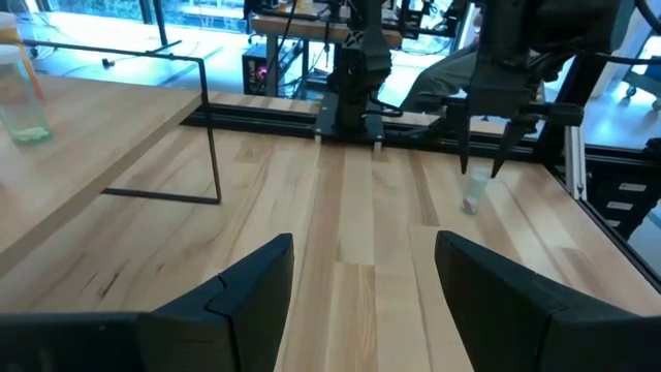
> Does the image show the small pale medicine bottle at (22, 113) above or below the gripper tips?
above
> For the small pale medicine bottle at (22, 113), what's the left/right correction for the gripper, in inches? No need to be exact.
left: 9
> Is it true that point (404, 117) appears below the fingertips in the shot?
no
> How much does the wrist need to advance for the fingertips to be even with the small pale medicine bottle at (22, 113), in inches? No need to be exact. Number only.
5
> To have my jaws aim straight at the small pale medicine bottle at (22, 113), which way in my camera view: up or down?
up
